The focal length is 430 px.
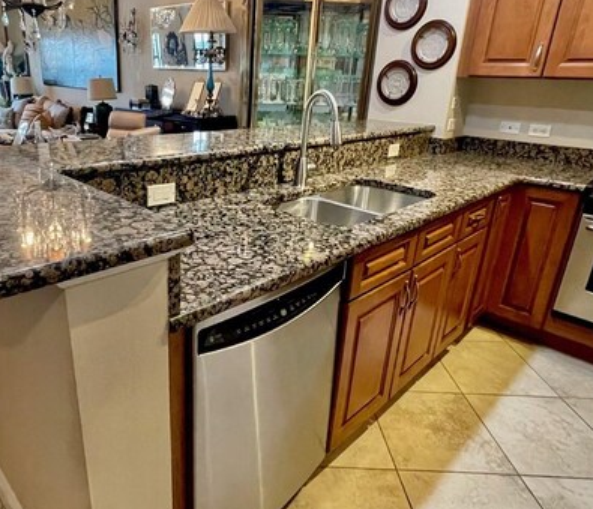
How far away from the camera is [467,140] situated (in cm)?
289

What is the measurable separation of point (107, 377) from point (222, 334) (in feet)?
0.87

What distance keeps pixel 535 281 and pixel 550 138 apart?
3.06ft

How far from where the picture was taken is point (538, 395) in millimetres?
2104

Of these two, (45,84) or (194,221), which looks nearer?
(194,221)

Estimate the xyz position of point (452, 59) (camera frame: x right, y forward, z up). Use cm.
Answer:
(92, 248, 116)

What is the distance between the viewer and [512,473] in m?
1.68

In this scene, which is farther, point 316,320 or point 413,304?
point 413,304

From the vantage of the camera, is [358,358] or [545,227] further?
[545,227]

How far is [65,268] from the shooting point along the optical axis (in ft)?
1.99

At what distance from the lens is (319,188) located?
1.79m

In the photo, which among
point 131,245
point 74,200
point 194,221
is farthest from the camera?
point 194,221

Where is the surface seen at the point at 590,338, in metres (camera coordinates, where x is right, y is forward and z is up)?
(1.54, 2.28, -0.43)

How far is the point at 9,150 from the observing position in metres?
1.33

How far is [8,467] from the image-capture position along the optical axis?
1.33m

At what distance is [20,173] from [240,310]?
67 cm

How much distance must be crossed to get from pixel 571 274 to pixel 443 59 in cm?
140

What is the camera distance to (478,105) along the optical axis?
2.83 m

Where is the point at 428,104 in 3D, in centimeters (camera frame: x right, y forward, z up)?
(83, 266, 95)

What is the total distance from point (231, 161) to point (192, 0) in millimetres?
3856

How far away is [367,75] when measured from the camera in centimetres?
299

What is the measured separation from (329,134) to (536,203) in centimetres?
118

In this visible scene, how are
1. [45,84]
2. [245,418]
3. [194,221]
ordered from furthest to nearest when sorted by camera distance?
[45,84] → [194,221] → [245,418]
